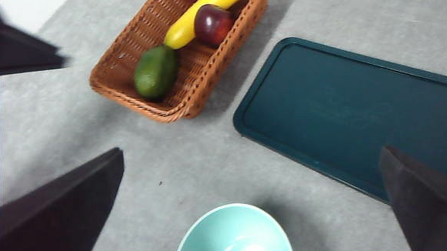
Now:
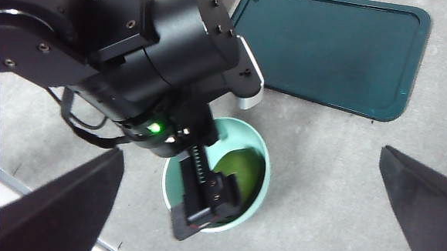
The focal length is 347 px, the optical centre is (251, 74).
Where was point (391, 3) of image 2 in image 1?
[440, 74]
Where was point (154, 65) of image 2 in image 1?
moved
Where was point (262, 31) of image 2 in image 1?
[291, 92]
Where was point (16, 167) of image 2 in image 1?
hidden
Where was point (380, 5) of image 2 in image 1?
[427, 75]
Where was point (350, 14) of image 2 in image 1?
[392, 82]
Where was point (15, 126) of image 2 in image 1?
[28, 171]
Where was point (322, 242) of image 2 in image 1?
out of view
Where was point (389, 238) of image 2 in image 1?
out of view
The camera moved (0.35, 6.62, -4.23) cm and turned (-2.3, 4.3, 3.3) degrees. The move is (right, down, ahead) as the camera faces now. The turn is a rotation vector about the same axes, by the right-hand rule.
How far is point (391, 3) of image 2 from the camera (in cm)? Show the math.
Same point in image 1: (440, 74)
Lens distortion: small
Without the rotation = (440, 74) rotated by (2.3, -4.3, -3.3) degrees = (407, 51)
Disparity in y = 51 - 3 = 48 px
Pixels from centre = 51 - 74 = -23 px
Depth = (focal length * move down - pixels from centre * move ahead) / disparity = (347 * 6.62 - (-23) * (-4.23)) / 48 = (2297.14 - 97.29) / 48 = 2199.85 / 48 = 45.8 cm
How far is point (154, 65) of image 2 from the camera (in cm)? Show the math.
Same point in image 1: it moved, so can't triangulate
Depth ~ 22.3 cm
